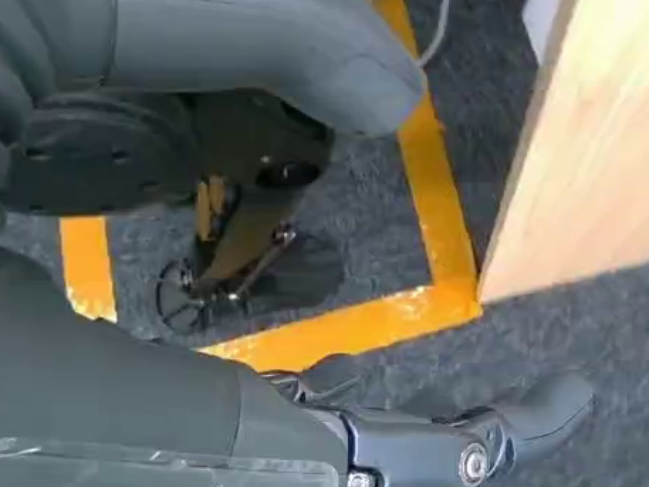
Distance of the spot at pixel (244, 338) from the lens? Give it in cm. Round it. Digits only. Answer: 78
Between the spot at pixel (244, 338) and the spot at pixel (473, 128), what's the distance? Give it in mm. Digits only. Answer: 420
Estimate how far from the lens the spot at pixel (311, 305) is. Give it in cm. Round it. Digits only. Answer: 78
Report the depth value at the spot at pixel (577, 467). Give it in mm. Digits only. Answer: 670
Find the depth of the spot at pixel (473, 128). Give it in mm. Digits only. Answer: 849
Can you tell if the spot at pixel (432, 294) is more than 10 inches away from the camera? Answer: Yes
